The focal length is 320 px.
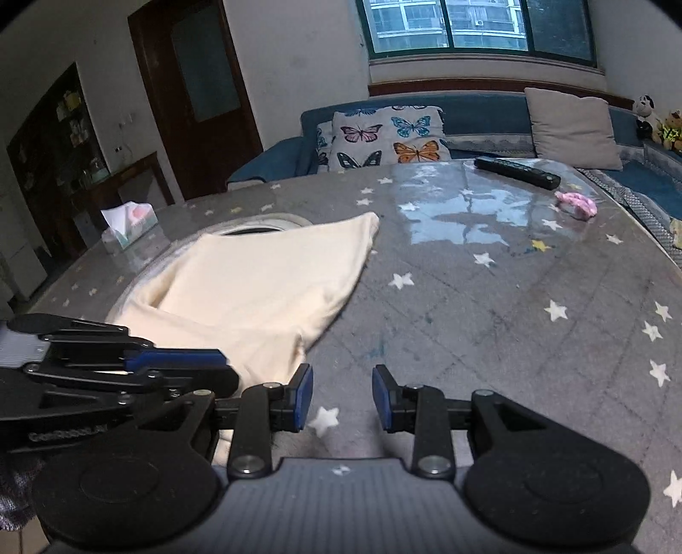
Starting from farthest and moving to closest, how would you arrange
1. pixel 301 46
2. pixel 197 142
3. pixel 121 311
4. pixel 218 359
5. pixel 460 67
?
pixel 197 142 → pixel 460 67 → pixel 301 46 → pixel 121 311 → pixel 218 359

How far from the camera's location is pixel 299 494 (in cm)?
4.8

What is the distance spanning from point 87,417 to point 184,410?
5.5 cm

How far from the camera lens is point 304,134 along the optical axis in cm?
176.2

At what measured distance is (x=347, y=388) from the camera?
0.701 ft

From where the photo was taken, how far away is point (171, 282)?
0.387 metres

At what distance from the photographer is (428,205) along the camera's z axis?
1.355 ft

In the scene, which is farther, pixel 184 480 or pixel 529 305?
pixel 529 305

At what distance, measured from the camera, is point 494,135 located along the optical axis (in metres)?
1.528

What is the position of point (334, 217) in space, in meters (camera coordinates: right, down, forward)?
(-0.010, -0.110, 0.438)

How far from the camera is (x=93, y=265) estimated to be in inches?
22.00

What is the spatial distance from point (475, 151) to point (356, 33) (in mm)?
1041

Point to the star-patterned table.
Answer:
[512,298]

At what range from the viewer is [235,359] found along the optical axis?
22.4 cm

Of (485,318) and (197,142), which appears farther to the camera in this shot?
(197,142)

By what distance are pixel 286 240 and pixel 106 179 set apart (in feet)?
7.289

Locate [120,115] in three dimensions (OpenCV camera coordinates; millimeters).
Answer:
(-1907, -1547, 1893)

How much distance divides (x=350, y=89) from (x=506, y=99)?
96.5cm
